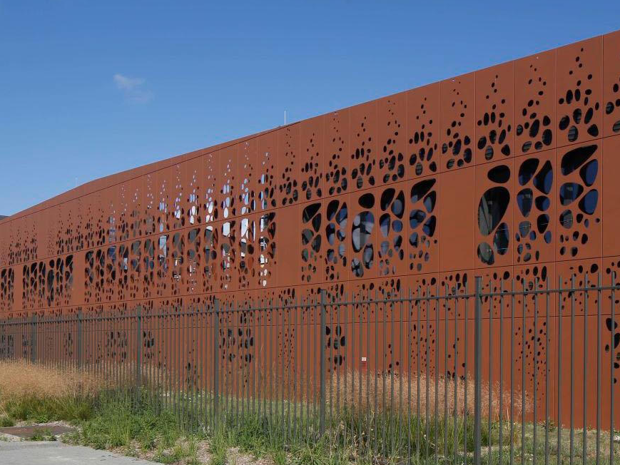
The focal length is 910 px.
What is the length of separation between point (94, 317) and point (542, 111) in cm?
963

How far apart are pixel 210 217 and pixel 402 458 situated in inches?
760

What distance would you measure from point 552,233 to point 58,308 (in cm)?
2651

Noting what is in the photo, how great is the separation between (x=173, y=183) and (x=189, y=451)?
65.4 ft

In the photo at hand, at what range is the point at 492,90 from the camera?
19.1 metres

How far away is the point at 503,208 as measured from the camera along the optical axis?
18787mm

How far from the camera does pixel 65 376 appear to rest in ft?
58.3

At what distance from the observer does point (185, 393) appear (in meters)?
14.6

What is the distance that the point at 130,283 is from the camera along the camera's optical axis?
33.5 m

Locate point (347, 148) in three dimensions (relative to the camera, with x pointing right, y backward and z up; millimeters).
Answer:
(979, -23460, 2167)

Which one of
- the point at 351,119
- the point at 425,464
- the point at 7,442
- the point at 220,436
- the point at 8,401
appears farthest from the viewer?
the point at 351,119

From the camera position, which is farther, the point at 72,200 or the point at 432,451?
the point at 72,200

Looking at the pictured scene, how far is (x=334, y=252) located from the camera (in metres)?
23.7

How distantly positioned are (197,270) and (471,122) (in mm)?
12945

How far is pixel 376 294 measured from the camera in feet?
71.9

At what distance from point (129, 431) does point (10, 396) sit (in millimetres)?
5504

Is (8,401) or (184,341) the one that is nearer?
(184,341)

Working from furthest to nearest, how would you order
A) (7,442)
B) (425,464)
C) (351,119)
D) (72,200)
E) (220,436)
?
1. (72,200)
2. (351,119)
3. (7,442)
4. (220,436)
5. (425,464)

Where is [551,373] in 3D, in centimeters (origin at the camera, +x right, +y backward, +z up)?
(463, -1721, -272)

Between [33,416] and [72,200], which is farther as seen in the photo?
[72,200]

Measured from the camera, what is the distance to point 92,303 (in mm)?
36275

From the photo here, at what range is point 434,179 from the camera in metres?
20.6

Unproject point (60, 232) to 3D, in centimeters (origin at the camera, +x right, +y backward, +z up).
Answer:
(-1053, -3975, 0)
